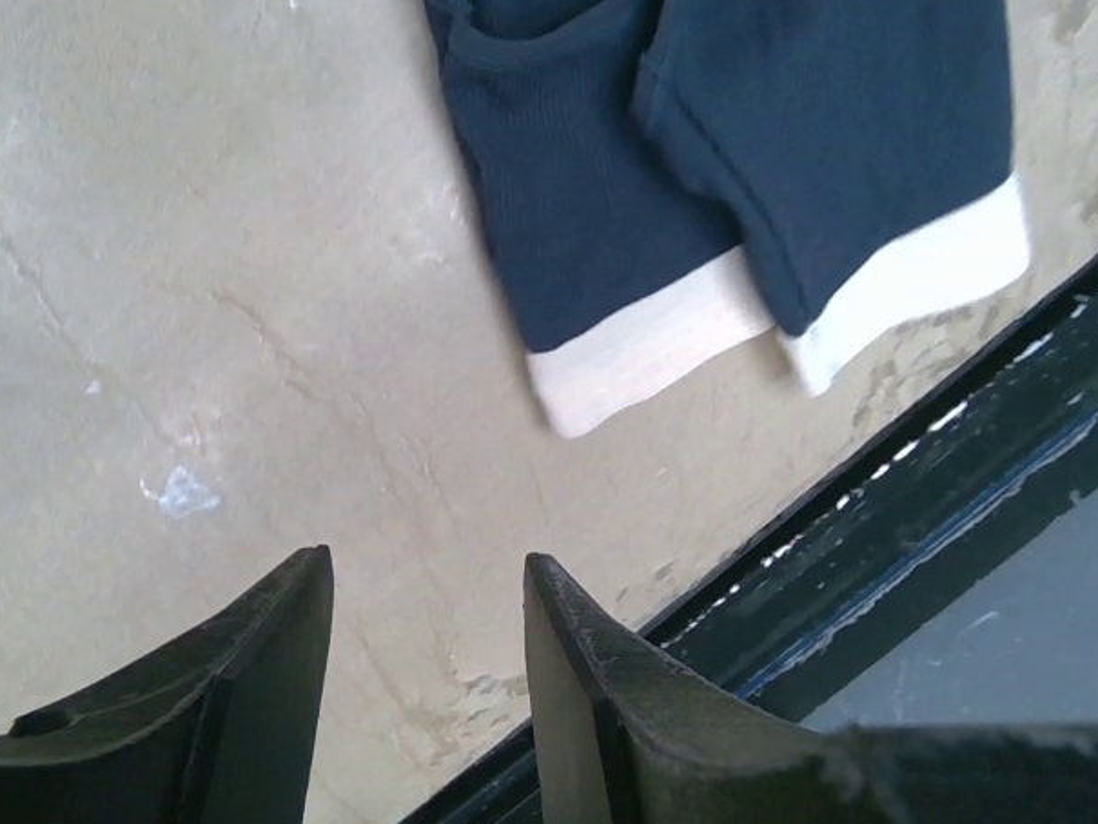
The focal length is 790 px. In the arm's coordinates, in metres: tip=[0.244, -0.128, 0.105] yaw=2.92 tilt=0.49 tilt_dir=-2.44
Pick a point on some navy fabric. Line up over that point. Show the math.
Navy fabric: pixel (821, 102)
Going straight down, the gripper lands at: (337, 377)
Error right in the image ≈ 0.143 m
Error up in the image ≈ 0.076 m
Image right, in the arm's axes = (cos(yaw), sin(yaw)) = (cos(2.92), sin(2.92)) = (-0.976, 0.220)
Image up, in the arm's axes = (-sin(yaw), cos(yaw)) = (-0.220, -0.976)
Move = error right × image right + error up × image up = 0.143 × (-0.976, 0.220) + 0.076 × (-0.220, -0.976) = (-0.156, -0.043) m
Target = tip + move = (0.244, -0.128) + (-0.156, -0.043) = (0.088, -0.171) m
Length of the move = √((-0.156)² + (-0.043)²) = 0.162 m
Already lined up (within 0.02 m)? 0.162 ≥ 0.02, so no
